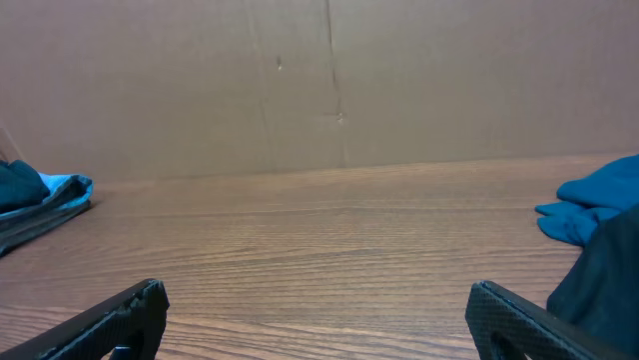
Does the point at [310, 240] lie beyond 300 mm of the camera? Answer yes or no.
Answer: Yes
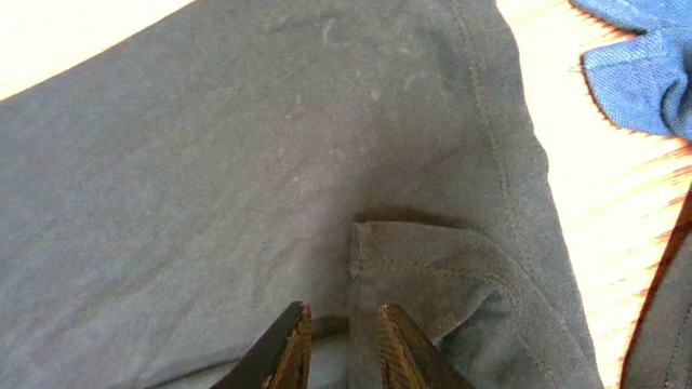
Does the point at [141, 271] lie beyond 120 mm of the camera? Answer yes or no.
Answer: Yes
